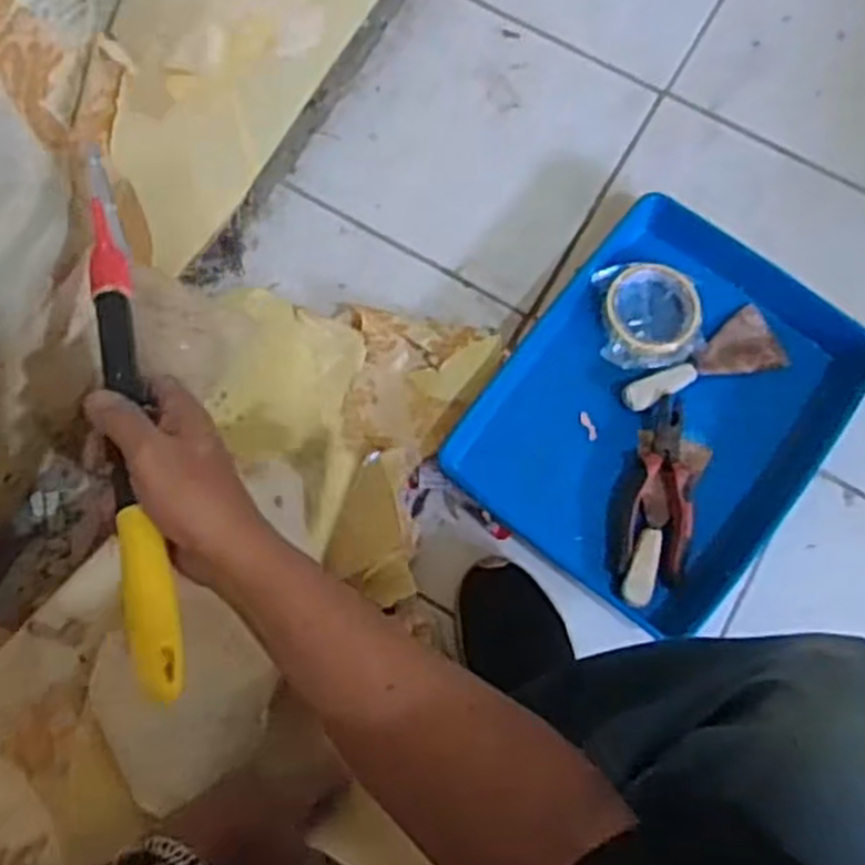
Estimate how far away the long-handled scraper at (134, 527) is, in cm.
52.3
